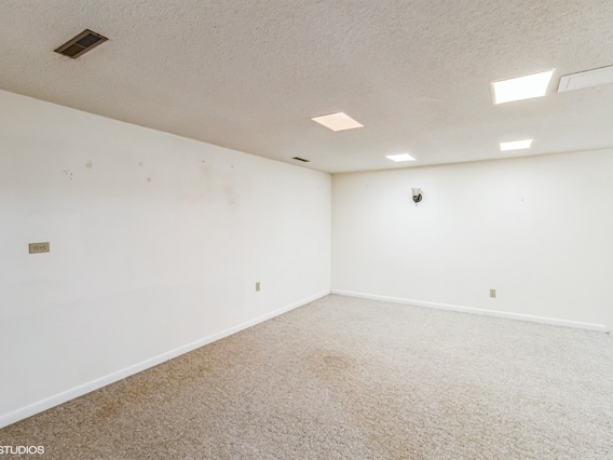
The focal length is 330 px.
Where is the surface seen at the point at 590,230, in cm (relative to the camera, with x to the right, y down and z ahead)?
(346, 1, 407)

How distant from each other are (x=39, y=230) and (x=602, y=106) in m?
4.20

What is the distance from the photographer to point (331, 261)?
19.7ft

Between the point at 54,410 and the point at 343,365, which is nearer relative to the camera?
the point at 54,410

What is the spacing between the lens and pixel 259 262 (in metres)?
4.36

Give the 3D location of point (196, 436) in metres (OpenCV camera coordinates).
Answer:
(-0.70, 1.32, 2.08)

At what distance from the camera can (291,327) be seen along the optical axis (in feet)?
13.6

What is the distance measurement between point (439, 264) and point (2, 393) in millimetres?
5003

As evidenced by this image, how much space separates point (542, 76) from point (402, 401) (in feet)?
7.76

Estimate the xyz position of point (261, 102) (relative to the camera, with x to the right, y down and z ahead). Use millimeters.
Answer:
(-317, -903, 2313)

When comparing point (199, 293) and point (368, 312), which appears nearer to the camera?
point (199, 293)

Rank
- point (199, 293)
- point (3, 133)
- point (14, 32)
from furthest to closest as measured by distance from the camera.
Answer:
1. point (199, 293)
2. point (3, 133)
3. point (14, 32)

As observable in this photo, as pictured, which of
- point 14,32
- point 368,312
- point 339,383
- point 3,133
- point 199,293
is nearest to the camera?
point 14,32

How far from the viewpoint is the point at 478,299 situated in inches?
187

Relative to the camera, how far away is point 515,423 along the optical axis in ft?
7.42

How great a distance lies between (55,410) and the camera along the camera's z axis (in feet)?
7.66

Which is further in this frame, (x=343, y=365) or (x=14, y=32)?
(x=343, y=365)

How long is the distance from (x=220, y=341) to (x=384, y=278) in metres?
2.93

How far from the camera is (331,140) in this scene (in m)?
3.44

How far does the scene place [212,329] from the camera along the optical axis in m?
3.68

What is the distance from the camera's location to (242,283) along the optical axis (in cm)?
409

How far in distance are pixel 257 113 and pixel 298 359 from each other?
7.54 ft

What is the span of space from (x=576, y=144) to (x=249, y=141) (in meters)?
3.58
